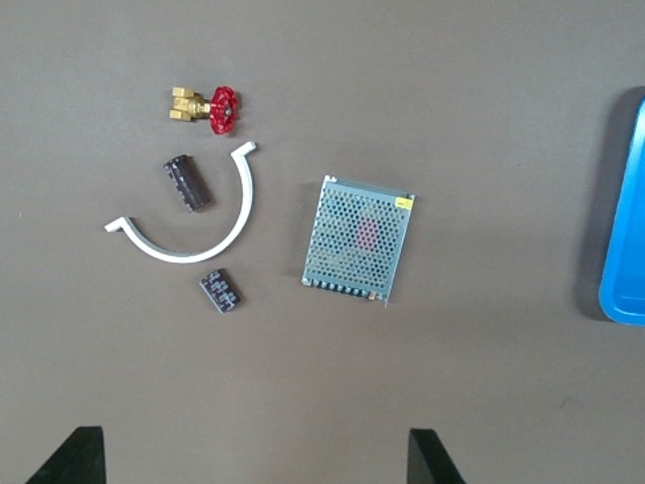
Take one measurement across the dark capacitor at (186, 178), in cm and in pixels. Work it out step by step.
True size ≈ 6.2 cm
Endpoints: (175, 158), (202, 207)
Size in the image = √((202 - 175)² + (207 - 158)²) = 56 px
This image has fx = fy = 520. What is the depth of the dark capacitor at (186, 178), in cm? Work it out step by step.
Depth = focal length · true size / size in the image = 520 · 6.2 / 56 = 57.6 cm
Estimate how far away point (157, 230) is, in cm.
61.7
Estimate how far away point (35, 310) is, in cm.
64.7
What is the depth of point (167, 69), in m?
0.580
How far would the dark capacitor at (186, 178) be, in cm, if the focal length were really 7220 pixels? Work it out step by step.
Depth = focal length · true size / size in the image = 7220 · 6.2 / 56 = 799.4 cm
